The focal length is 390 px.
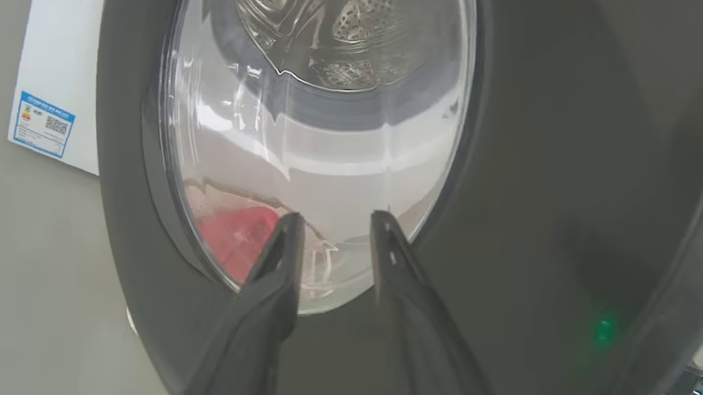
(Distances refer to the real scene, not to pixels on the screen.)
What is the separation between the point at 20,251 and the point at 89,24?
32.5cm

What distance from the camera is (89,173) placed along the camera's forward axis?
0.613 metres

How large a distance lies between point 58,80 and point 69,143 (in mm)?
120

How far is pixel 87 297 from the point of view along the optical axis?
1.754ft

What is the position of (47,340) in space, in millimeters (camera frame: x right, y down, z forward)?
(-398, 188, 478)

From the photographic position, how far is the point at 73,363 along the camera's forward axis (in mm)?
488

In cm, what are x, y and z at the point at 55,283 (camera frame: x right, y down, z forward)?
(-41.5, 12.1, 51.4)

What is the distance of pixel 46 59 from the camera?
451 millimetres

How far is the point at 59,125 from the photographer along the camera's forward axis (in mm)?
539

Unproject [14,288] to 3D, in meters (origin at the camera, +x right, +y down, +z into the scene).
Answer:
(-0.445, 0.121, 0.476)

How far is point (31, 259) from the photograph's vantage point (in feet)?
1.648

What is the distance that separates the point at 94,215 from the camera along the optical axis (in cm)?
59.2

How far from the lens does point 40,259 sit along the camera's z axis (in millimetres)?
511

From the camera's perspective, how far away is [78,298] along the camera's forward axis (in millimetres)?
526
